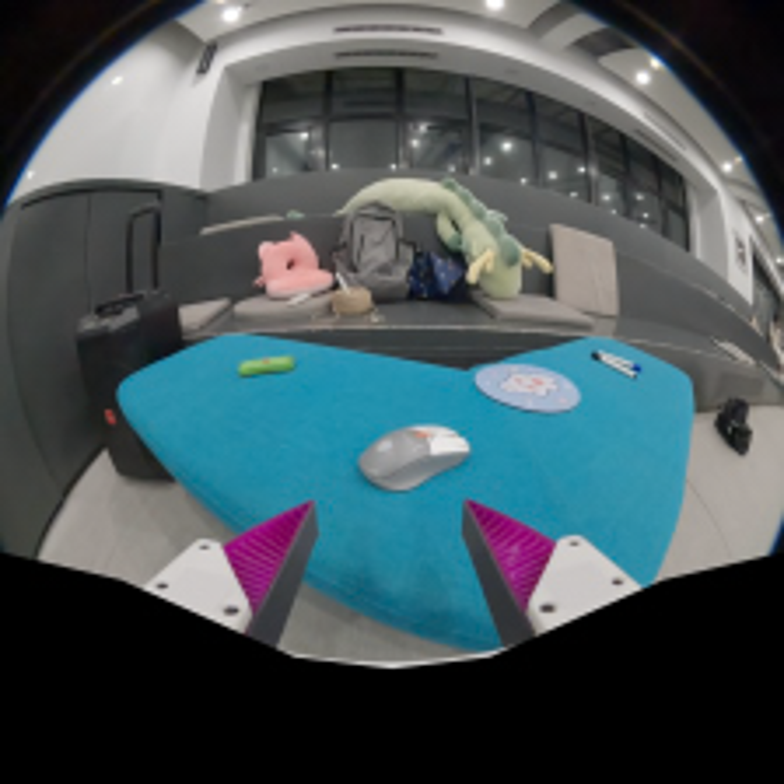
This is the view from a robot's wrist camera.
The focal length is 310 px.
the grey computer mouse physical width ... 56 mm
